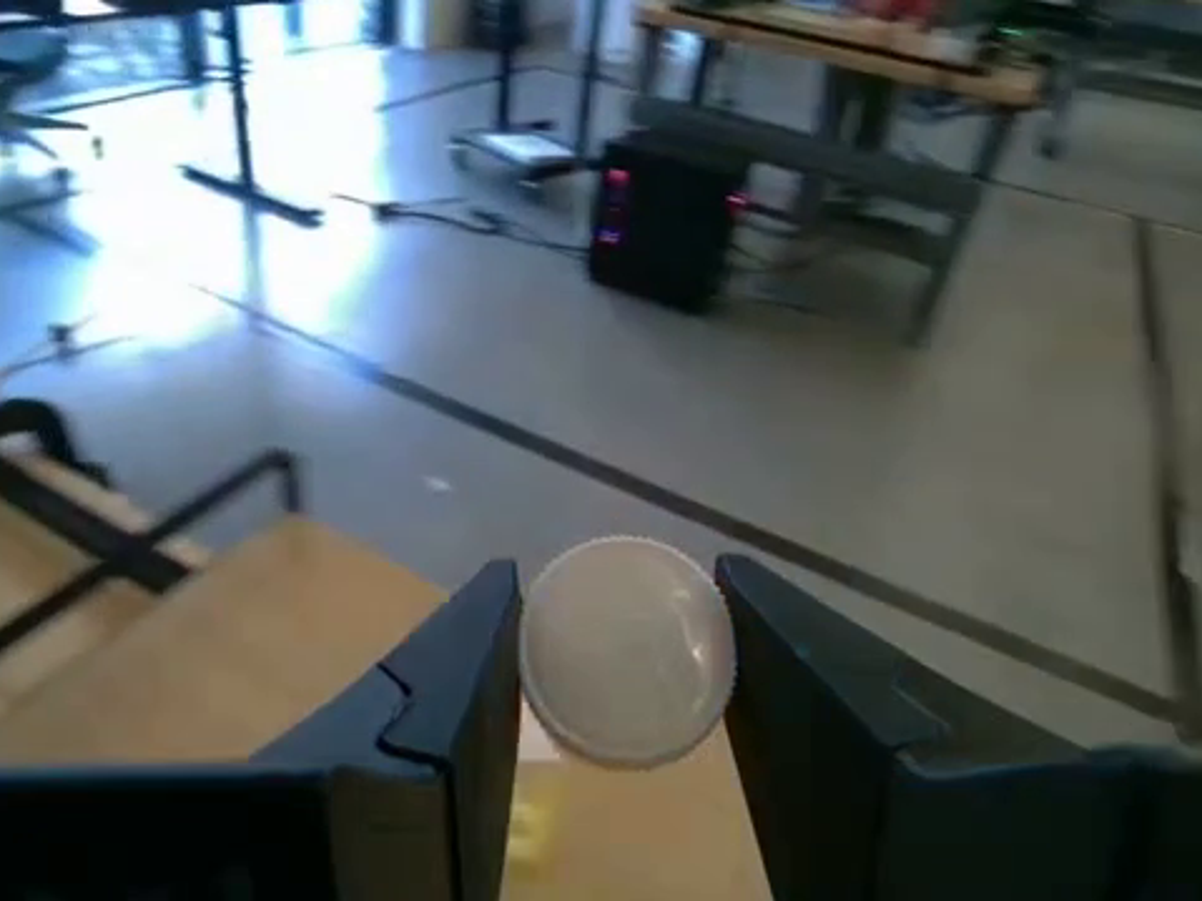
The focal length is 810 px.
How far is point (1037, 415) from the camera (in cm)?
255.5
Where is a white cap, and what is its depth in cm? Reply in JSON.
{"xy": [555, 658], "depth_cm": 9.3}
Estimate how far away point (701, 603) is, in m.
0.10
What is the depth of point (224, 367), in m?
2.29
